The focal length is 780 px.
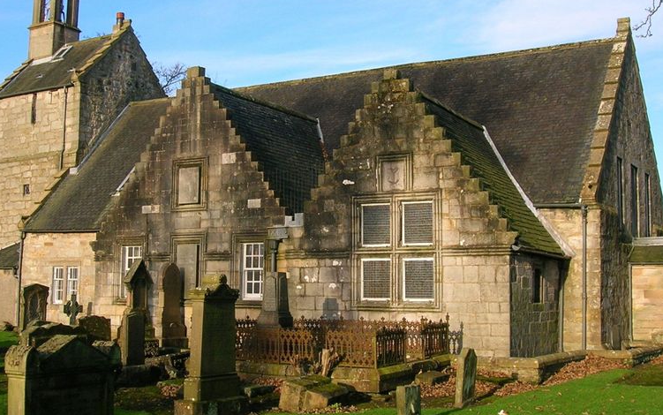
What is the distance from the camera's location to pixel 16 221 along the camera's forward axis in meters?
40.0

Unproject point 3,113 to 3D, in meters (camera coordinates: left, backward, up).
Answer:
(17.27, -41.23, 4.95)

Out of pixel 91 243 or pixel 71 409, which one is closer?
pixel 71 409

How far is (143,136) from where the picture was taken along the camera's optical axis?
3524 centimetres

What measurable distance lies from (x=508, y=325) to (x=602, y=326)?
193 inches

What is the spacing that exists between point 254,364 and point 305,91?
16978mm

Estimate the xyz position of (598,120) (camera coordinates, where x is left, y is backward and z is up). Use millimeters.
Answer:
(-8514, -24827, 2764)

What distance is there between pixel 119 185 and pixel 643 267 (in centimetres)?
2001

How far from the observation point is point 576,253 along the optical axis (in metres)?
22.9

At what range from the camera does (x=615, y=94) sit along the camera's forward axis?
25244mm

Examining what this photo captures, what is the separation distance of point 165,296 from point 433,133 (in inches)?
399

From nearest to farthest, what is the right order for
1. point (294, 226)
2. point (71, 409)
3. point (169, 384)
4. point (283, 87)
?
point (71, 409), point (169, 384), point (294, 226), point (283, 87)

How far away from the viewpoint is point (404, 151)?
21147 millimetres

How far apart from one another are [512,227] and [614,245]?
21.3 feet

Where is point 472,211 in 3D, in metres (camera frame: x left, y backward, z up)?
(-3.64, -20.04, -0.10)

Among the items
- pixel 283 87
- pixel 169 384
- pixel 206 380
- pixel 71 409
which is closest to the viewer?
pixel 71 409

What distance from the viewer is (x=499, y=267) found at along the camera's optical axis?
64.0 ft

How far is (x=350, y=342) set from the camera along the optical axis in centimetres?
1718

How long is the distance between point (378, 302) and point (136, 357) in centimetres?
655

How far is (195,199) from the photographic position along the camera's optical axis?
25581mm

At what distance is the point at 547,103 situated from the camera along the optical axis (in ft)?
87.3

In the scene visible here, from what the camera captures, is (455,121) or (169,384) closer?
(169,384)
